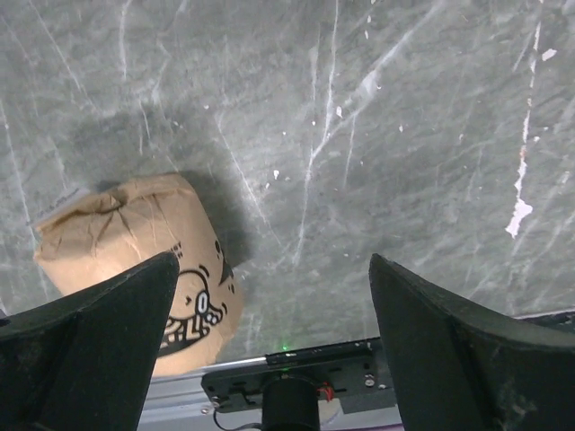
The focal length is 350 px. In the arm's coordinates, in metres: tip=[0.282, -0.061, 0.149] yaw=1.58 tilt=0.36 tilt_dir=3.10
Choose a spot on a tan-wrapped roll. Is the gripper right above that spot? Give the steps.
Tan-wrapped roll: pixel (120, 226)
Where the gripper would land: (287, 153)
Offset right in the picture ~ -0.096 m
Offset up in the picture ~ -0.011 m
Picture right, in the arm's axes = (cos(yaw), sin(yaw)) = (cos(1.58), sin(1.58)) = (-0.009, 1.000)
Picture up, in the arm's axes = (-sin(yaw), cos(yaw)) = (-1.000, -0.009)
Move = offset right * picture right + offset up * picture up = -0.096 * (-0.009, 1.000) + (-0.011) * (-1.000, -0.009) = (0.012, -0.096) m
Goal = tip + move = (0.282, -0.061) + (0.012, -0.096) = (0.294, -0.157) m
Length of the move = sqrt(0.012**2 + (-0.096)**2) = 0.097 m
Lined up (within 0.02 m)? 0.097 >= 0.02, so no
